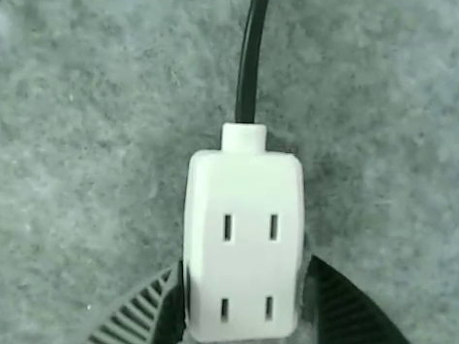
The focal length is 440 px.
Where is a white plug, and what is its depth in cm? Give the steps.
Position in the image: (245, 197)
Edge pixels: (240, 339), (246, 124)
Size in the image = √((246 − 240)² + (339 − 124)²) = 215 px
Real size ≈ 5.6 cm
Distance = focal length × real size / size in the image = 440 × 5.6 / 215 = 11.5 cm
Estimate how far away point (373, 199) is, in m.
0.13
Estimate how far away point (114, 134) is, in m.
0.12
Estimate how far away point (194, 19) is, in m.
0.12
